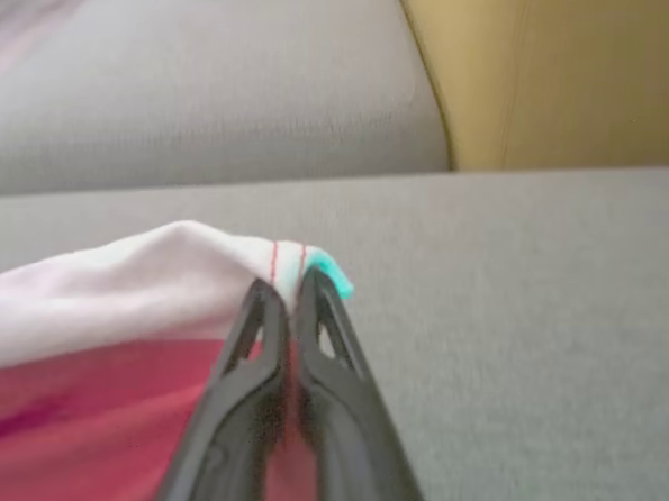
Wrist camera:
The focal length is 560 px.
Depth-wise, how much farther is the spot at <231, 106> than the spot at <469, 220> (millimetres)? 218
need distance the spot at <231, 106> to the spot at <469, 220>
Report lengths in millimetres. 316
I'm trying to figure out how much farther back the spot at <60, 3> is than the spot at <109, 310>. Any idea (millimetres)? 2172
